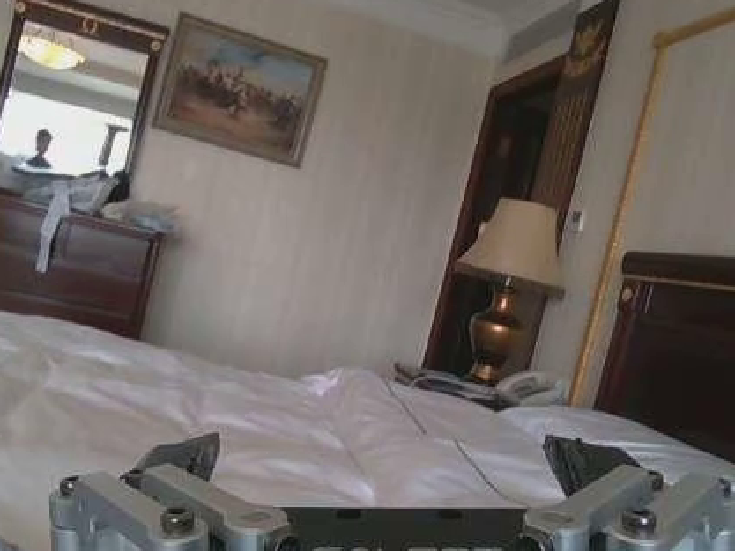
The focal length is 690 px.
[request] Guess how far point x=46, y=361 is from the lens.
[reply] about 4.4 feet
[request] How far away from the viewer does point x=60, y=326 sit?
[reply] about 5.5 feet
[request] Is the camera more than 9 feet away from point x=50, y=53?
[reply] yes
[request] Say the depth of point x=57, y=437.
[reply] about 3.0 feet
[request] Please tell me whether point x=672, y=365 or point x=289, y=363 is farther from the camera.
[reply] point x=289, y=363
